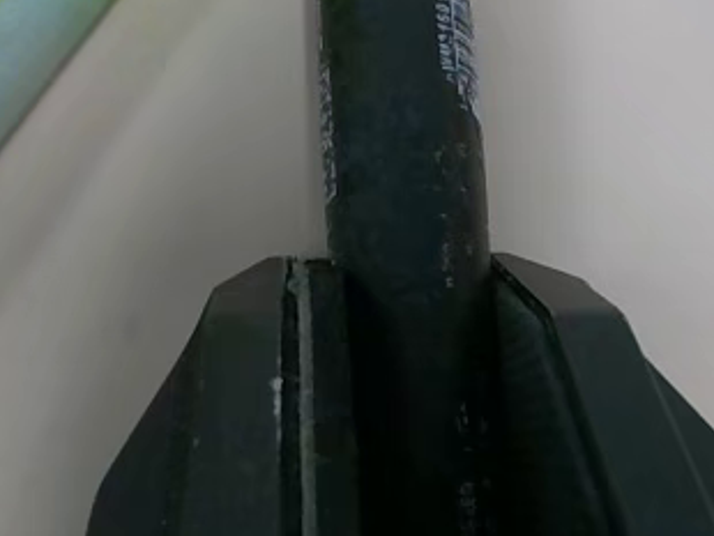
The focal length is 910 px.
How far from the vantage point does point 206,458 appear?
0.063 metres

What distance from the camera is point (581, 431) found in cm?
6.7

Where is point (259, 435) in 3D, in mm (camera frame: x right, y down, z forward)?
(-7, 12, 64)

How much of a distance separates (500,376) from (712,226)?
44 millimetres

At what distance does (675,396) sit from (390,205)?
3.1 cm

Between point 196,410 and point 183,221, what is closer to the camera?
point 196,410

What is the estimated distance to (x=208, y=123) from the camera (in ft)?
0.355

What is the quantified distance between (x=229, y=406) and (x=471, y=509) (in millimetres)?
25

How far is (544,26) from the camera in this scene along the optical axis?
0.119 meters

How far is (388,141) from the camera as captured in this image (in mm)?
90

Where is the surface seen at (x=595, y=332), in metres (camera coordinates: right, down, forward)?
(0.019, 0.005, 0.074)

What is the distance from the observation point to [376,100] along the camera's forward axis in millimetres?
91

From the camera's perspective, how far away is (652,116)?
117 mm

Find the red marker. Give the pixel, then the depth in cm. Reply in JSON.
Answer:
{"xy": [399, 81], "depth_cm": 9.2}

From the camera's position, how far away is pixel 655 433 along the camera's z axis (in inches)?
2.61

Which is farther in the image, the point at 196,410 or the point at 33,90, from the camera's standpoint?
the point at 33,90

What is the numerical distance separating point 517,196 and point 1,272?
6.0 centimetres
